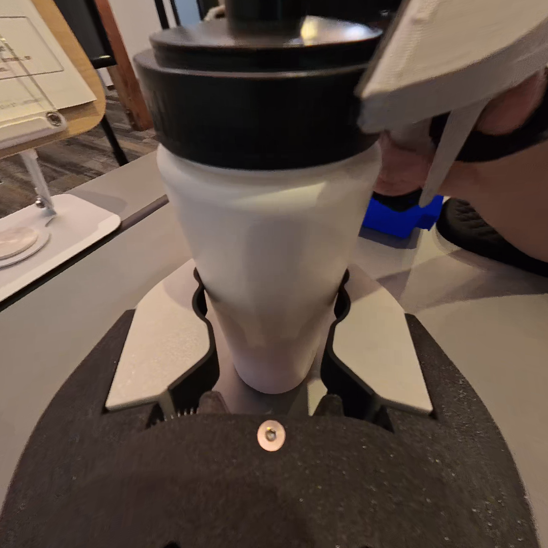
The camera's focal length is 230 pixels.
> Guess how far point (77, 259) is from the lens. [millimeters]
Close to 296 millimeters.
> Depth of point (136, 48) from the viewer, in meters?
Roughly 3.67 meters from the viewpoint.
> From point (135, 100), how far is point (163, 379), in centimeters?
approx 320 centimeters
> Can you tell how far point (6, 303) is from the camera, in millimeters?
252 millimeters, roughly.
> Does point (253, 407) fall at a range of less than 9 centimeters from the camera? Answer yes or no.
no
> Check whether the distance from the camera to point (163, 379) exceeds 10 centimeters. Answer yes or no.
no
